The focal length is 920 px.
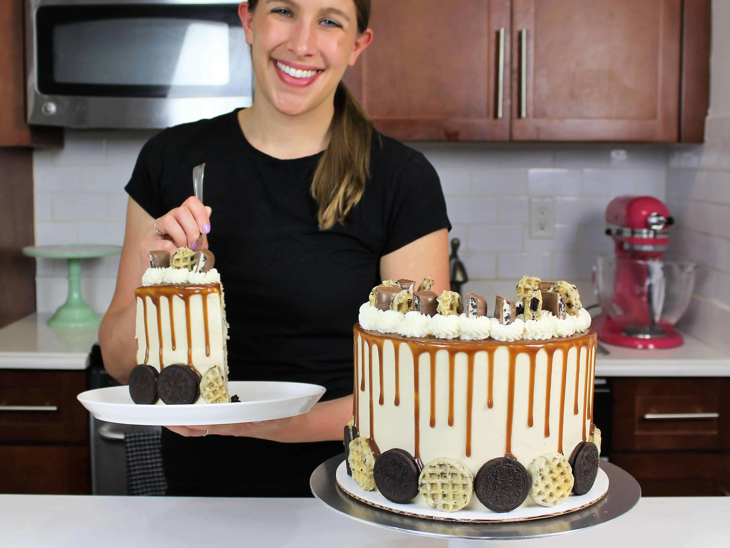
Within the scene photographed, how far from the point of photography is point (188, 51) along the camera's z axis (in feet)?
8.23

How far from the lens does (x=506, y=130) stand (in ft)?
8.48

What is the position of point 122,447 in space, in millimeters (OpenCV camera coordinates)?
(-621, 445, 2337)

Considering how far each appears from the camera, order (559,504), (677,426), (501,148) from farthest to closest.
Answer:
(501,148) > (677,426) > (559,504)

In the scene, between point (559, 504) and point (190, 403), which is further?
point (190, 403)

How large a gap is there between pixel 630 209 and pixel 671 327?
0.34 meters

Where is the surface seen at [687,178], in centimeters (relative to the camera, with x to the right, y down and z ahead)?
(96, -28, 274)

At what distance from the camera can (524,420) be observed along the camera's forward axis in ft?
3.05

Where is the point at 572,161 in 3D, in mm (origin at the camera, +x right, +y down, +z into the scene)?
(661, -357, 2924)

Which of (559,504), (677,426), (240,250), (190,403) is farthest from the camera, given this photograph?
(677,426)

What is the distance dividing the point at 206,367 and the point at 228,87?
4.85 feet

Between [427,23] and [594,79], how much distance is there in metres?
0.49

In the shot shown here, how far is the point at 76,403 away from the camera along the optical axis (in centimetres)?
237

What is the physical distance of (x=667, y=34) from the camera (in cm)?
257

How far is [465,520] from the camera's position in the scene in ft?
2.95

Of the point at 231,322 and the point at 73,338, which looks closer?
the point at 231,322

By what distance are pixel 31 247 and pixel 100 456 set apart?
770 mm

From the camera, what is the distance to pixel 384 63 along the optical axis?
8.40 ft

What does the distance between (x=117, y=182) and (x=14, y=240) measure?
367 millimetres

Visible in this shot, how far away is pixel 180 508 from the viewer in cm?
128

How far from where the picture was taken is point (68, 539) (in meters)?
1.16

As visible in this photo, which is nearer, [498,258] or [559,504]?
[559,504]

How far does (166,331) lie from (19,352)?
4.36 ft
